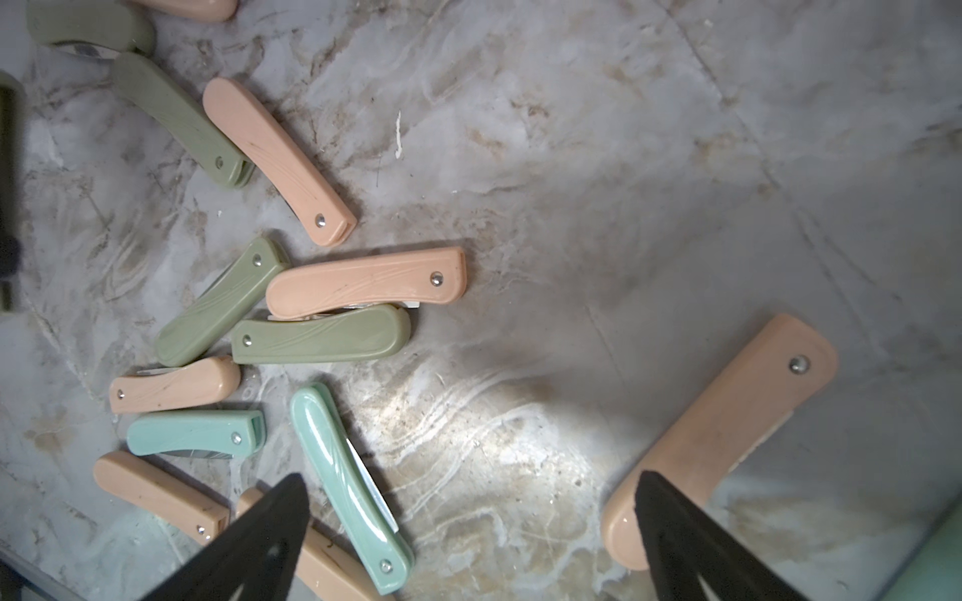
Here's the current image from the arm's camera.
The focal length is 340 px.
Q1. Suppose a pointer is wrongly resting on the teal knife at (349,483) instead of the pink knife at (729,432). To fix it, should it slide left or right in the picture?
A1. right

Q2. To bring the pink knife at (729,432) to the middle of the view, should the image content be dragged left or right?
A2. left

